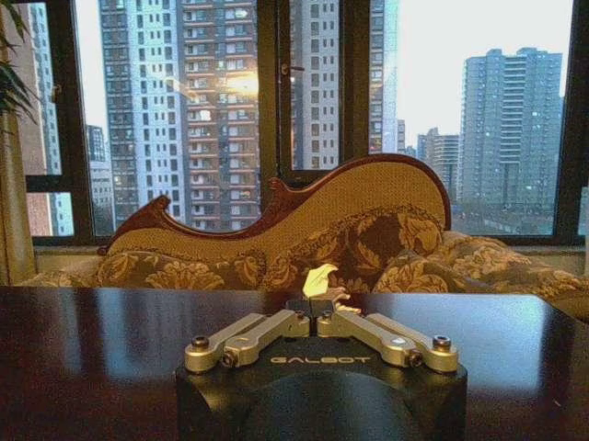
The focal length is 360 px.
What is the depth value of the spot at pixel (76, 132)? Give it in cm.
Around 179.4 cm.

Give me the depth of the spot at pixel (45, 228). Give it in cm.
That's 188.5 cm.

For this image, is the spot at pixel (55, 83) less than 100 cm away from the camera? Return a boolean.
False

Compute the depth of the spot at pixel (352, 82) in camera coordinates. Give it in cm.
Roughly 156.7 cm from the viewpoint.

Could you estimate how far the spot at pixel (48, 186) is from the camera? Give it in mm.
Its depth is about 1848 mm.

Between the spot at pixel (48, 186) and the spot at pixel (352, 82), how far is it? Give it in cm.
About 160.4 cm.

